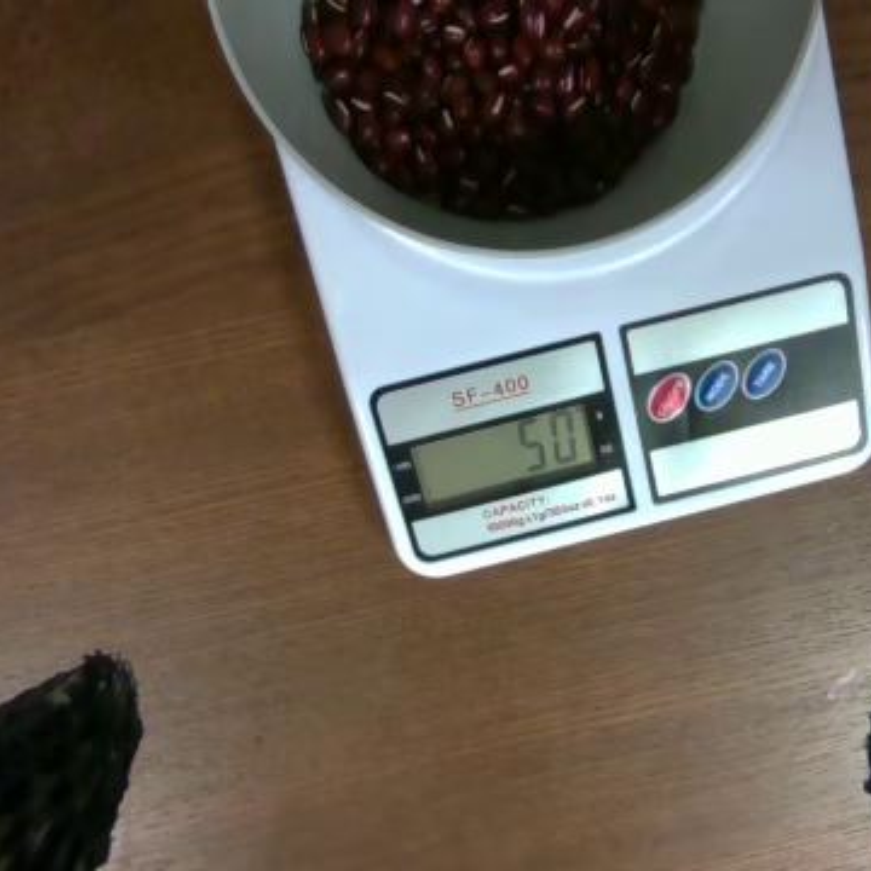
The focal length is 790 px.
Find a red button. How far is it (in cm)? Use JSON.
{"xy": [671, 395], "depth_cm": 23.0}
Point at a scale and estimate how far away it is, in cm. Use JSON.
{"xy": [610, 388], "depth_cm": 22.8}
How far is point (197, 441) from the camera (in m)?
0.244
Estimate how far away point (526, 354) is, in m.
0.223
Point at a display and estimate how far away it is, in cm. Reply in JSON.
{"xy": [535, 446], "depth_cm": 23.1}
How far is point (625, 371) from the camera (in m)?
0.227
